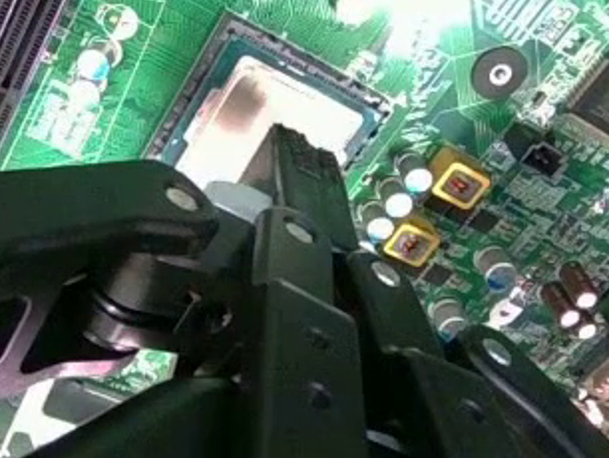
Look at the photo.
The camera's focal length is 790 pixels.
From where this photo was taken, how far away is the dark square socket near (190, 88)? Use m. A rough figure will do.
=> Around 0.17 m.
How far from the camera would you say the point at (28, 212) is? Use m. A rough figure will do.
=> Somewhere near 0.09 m.
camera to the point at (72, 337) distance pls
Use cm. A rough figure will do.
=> The camera is 11 cm from the point at (72, 337).
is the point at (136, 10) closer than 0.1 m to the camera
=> No
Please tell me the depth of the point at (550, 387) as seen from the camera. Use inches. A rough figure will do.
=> Around 5 in.
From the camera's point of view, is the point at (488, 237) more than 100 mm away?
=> Yes
